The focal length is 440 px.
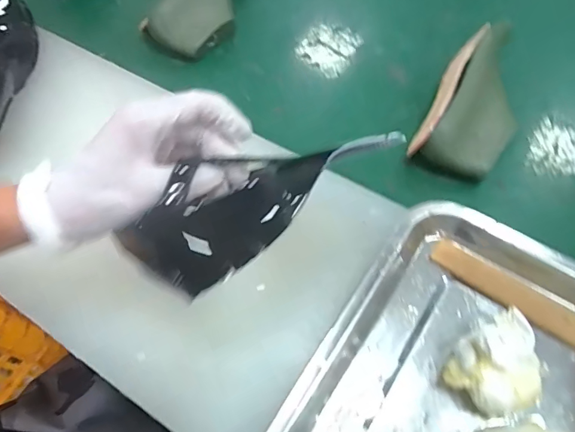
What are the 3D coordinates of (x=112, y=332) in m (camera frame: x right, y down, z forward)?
(-0.135, 0.090, 0.337)

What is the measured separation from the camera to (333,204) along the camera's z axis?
1.216 feet

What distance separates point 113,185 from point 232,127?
84 mm

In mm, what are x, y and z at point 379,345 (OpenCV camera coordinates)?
(68, 96, 324)

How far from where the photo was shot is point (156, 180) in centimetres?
25.6

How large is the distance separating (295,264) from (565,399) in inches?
8.27

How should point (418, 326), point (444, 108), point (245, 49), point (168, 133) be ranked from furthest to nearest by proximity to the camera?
point (245, 49) > point (444, 108) > point (418, 326) > point (168, 133)

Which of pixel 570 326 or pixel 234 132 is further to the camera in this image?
pixel 570 326

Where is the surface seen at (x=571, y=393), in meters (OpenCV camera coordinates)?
(0.195, 0.122, 0.300)

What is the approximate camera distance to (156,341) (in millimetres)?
336

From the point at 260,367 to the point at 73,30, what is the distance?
526mm

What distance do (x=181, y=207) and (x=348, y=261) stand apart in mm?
159

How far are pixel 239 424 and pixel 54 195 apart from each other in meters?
0.19

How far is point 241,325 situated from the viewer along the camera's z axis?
1.123 feet

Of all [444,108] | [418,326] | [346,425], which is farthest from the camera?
[444,108]

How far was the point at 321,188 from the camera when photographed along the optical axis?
1.217 feet

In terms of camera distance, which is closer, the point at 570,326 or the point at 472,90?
the point at 570,326

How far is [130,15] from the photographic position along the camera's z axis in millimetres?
597

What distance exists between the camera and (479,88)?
430 mm

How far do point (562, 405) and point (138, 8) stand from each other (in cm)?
64.4

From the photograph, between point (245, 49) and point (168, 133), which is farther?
point (245, 49)

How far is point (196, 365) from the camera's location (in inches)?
12.95

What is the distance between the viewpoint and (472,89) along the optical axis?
16.89 inches
